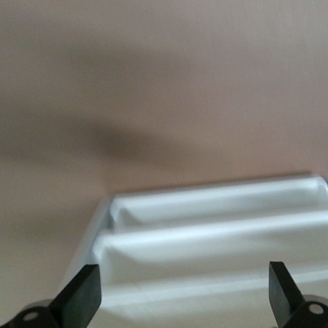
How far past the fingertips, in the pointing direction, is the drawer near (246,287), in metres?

0.056 metres.

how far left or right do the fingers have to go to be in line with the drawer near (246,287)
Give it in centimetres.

Right 4.3 centimetres.

